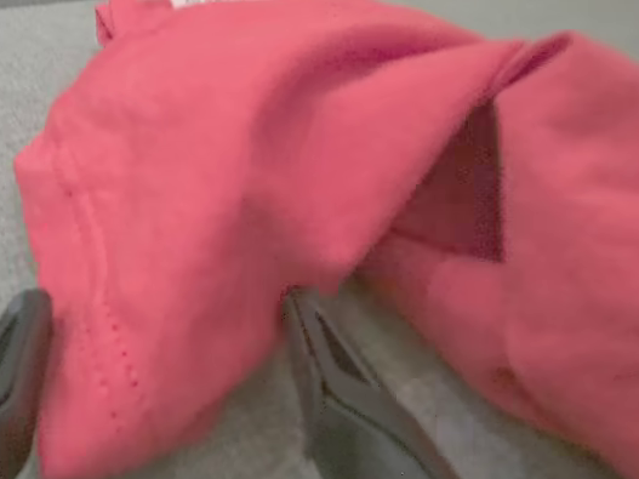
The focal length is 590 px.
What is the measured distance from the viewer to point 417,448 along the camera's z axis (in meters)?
0.077

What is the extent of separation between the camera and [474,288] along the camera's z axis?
11.6 cm

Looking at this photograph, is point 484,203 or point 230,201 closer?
point 230,201

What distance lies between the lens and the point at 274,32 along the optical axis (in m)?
0.117

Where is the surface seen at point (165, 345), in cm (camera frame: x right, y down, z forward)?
(-2.4, 1.7, 9.0)

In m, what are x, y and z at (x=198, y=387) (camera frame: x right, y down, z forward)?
(-0.020, 0.024, 0.095)

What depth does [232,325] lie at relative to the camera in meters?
0.101

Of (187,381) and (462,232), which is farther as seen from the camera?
(462,232)

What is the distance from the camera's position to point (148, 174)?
10.4cm

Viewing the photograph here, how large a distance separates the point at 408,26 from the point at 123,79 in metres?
0.059

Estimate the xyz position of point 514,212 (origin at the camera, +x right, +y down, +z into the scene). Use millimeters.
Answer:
(31, -4, 108)

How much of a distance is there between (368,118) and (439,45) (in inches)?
1.27

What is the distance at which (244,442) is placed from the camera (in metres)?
0.105

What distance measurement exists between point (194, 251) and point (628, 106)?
0.072 meters

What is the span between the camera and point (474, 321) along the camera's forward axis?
0.377 ft

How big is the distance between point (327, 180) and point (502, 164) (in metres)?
0.029

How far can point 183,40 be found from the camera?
12.2 cm

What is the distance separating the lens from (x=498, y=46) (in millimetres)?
118

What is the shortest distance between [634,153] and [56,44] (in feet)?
0.569

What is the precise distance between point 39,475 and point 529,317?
82mm

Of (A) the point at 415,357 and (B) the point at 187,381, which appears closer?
(B) the point at 187,381
